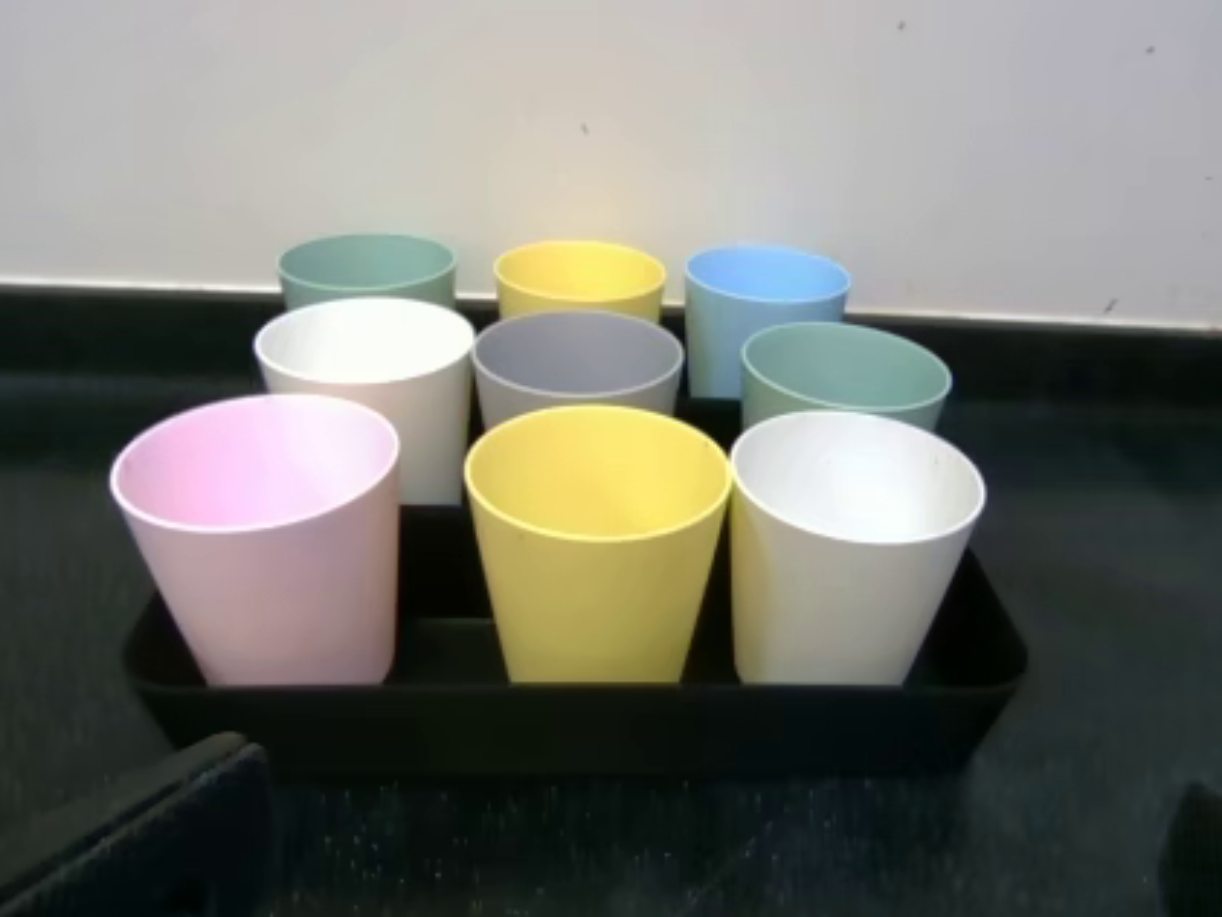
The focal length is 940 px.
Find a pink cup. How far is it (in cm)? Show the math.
Position in the image: (256, 488)
Opposite edges: (255, 396), (255, 683)
Span in pixels = 683 - 396 = 287 px
Physical span ≈ 8.4 cm
Distance from the camera = focal length * physical span / span in pixels = 940 * 8.4 / 287 = 27.5 cm
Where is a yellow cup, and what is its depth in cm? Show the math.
Position in the image: (596, 480)
Opposite edges: (597, 407), (597, 680)
Span in pixels = 680 - 407 = 273 px
Physical span ≈ 8.2 cm
Distance from the camera = focal length * physical span / span in pixels = 940 * 8.2 / 273 = 28.2 cm
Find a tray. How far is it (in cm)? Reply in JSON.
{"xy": [442, 724], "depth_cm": 26.3}
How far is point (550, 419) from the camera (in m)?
0.281
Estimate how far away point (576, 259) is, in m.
0.424
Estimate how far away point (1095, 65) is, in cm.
43.7
